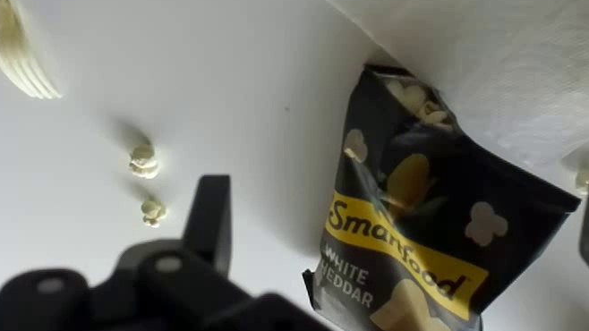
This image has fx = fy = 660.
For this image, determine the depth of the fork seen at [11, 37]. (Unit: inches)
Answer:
14.1 inches
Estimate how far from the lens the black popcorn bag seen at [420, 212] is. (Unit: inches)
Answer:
12.0 inches
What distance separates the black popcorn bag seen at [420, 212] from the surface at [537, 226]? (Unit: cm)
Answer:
5.1 centimetres
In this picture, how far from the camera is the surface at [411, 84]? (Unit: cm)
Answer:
31.5 centimetres
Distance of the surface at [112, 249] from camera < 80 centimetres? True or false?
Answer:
True
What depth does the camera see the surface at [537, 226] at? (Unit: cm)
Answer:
27.8 centimetres
